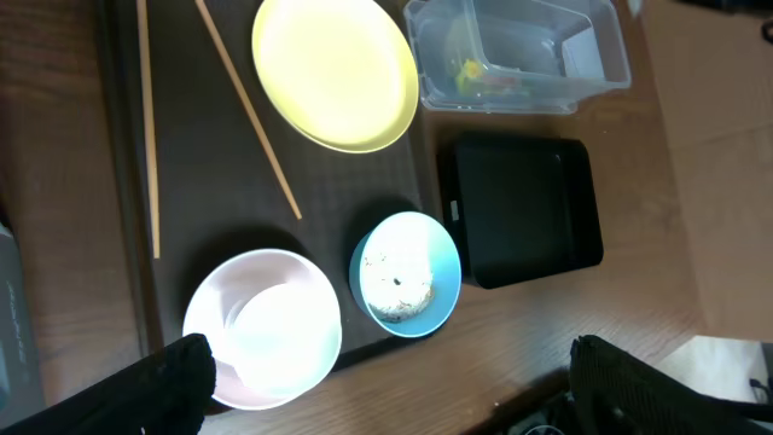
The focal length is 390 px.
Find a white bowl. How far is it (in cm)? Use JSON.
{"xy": [261, 270], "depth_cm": 31.7}
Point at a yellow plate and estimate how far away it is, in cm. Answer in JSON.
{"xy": [331, 52], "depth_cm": 41.2}
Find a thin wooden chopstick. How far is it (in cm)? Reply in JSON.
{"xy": [261, 134], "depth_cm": 36.3}
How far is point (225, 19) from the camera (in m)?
0.36
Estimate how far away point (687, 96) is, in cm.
80.4
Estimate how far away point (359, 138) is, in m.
0.42
